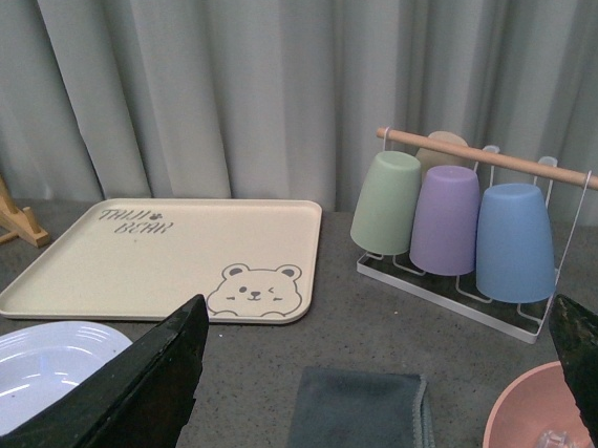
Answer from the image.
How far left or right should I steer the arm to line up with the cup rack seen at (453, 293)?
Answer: 5.2 in to the right
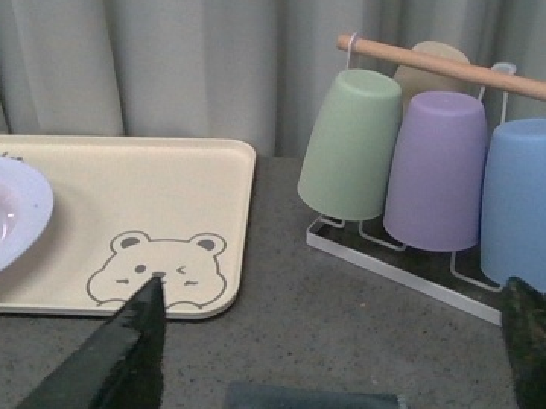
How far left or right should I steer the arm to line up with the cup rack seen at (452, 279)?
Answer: 5.4 in to the right
